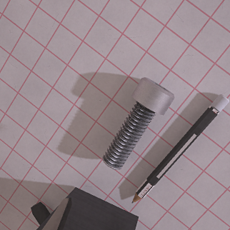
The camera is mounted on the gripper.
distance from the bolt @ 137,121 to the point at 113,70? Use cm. 5.3 cm
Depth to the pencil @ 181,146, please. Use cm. 20.6 cm
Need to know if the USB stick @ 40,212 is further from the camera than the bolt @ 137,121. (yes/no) Yes
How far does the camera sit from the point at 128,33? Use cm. 21.1 cm
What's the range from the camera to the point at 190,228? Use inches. 8.8 in
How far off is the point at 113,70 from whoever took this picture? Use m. 0.220 m
